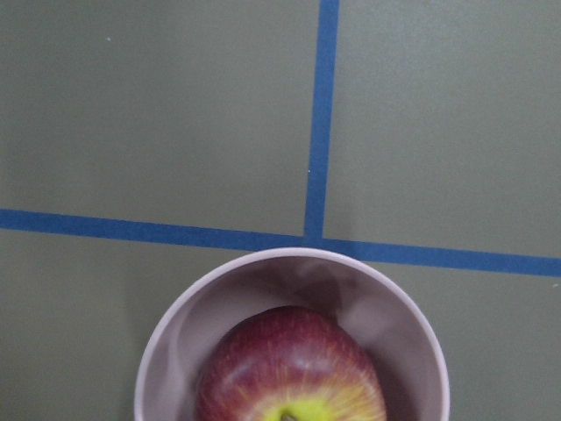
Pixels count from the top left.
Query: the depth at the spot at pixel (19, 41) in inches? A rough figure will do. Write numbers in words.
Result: Eight inches.
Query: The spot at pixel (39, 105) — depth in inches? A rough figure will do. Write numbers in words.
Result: Eight inches.
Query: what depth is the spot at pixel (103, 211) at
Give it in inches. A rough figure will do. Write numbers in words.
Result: Eight inches.
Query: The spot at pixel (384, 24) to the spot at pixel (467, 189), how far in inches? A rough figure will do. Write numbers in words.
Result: Four inches.
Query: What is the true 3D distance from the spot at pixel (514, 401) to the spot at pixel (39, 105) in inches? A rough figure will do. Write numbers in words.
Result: Twelve inches.
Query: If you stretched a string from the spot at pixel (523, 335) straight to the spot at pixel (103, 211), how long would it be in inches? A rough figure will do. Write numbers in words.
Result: Nine inches.
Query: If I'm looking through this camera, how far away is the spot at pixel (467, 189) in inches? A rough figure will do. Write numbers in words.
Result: Eight inches.
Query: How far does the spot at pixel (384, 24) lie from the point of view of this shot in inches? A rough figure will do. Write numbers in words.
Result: Eight inches.
